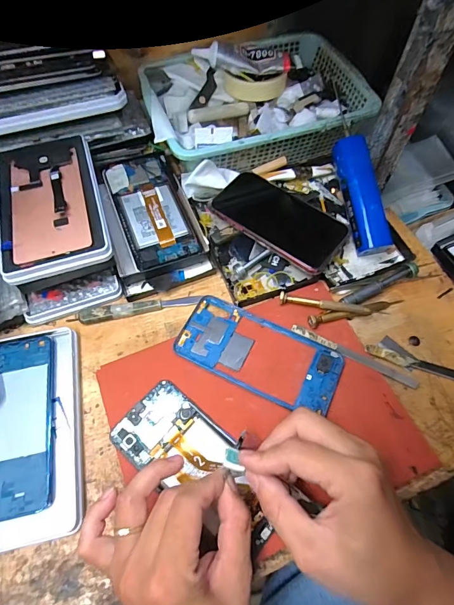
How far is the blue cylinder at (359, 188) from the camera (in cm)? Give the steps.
Opposite edges: (346, 137), (376, 252)
True size across the line of sight ≈ 13.5 cm
Size in the image = sqrt((376 - 346)^2 + (252 - 137)^2) = 119 px
Focal length ≈ 370 px
Depth = focal length * true size / size in the image = 370 * 13.5 / 119 = 42.0 cm
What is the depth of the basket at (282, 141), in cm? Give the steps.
Opposite edges: (151, 123), (369, 85)
True size across the line of sight ≈ 28.9 cm
Size in the image = sqrt((369 - 151)^2 + (123 - 85)^2) = 221 px
Depth = focal length * true size / size in the image = 370 * 28.9 / 221 = 48.4 cm
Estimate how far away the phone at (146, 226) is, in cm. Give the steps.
Opposite edges: (132, 158), (172, 264)
True size across the line of sight ≈ 13.3 cm
Size in the image = sqrt((172 - 132)^2 + (264 - 158)^2) = 113 px
Depth = focal length * true size / size in the image = 370 * 13.3 / 113 = 43.5 cm
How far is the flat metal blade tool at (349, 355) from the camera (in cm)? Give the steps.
Opposite edges: (293, 325), (418, 385)
True size across the line of sight ≈ 13.6 cm
Size in the image = sqrt((418 - 293)^2 + (385 - 325)^2) = 139 px
Depth = focal length * true size / size in the image = 370 * 13.6 / 139 = 36.2 cm
